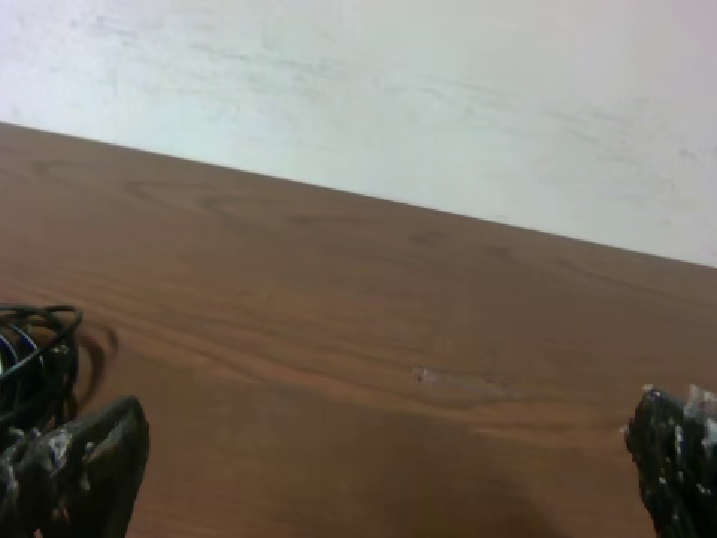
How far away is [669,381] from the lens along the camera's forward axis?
1.265ft

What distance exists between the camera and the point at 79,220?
0.474 metres

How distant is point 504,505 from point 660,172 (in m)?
0.454

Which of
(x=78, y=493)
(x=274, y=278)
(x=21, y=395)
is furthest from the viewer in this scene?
(x=274, y=278)

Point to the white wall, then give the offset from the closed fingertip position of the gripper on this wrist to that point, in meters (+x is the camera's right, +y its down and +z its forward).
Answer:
(427, 90), offset (0.075, -0.236, 0.448)

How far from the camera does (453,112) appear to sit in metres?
0.551

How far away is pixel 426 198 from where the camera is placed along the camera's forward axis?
0.608 meters

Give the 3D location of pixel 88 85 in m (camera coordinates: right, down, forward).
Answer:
(-0.335, -0.228, 0.613)

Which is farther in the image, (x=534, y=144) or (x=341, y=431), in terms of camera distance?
(x=534, y=144)

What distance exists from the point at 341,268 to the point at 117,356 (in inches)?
8.18

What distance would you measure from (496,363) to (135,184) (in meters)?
0.437

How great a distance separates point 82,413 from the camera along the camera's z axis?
0.292 meters

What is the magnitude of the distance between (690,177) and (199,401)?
57.0cm

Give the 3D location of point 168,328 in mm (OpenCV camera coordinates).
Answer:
(-140, 44, 364)

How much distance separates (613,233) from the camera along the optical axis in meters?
0.589

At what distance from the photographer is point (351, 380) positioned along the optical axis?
1.126ft

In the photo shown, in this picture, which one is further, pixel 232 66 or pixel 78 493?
pixel 232 66

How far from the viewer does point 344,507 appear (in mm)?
262
